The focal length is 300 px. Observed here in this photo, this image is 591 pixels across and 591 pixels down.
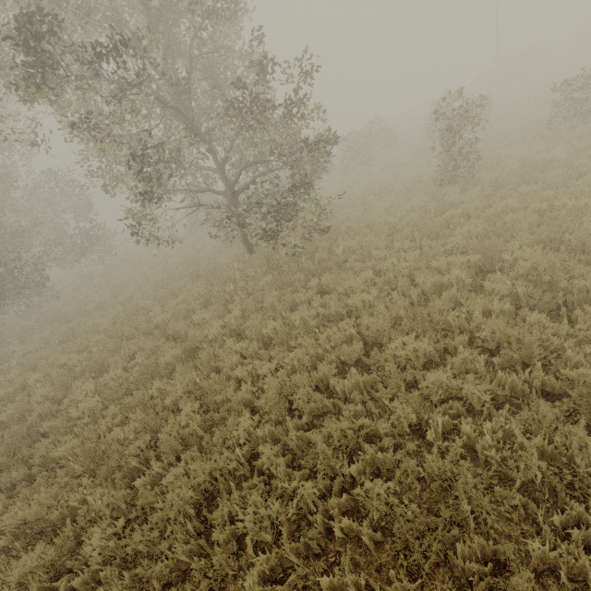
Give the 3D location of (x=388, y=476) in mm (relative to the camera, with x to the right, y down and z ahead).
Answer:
(1169, 2273, 3721)

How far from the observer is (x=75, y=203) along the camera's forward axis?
20.0 m

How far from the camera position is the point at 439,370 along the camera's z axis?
444 centimetres

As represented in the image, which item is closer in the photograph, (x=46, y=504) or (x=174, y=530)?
(x=174, y=530)

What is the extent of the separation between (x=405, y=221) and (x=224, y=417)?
7.51 metres

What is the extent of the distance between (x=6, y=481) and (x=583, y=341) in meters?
10.2

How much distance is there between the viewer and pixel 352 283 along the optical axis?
702 centimetres

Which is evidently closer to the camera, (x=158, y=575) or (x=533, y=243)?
(x=158, y=575)

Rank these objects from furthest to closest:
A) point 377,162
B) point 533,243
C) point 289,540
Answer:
point 377,162 > point 533,243 > point 289,540

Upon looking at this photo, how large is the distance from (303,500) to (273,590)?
86 centimetres

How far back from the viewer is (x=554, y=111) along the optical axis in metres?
11.8

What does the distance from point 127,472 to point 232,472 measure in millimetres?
2162

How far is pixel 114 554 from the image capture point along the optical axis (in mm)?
3924

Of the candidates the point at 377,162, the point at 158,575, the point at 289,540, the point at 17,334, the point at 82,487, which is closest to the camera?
the point at 289,540

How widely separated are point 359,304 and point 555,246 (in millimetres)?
4122

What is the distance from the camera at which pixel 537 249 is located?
19.7 feet

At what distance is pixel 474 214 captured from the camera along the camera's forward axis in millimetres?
8688

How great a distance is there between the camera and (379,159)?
840 inches

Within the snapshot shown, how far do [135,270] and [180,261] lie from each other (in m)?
4.28

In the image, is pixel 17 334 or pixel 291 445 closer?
pixel 291 445

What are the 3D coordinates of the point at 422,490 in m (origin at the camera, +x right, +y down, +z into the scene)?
(1.49, 2.28, 3.46)

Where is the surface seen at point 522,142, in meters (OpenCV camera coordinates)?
(10.41, -7.02, 13.57)

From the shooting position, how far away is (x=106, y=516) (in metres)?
4.15
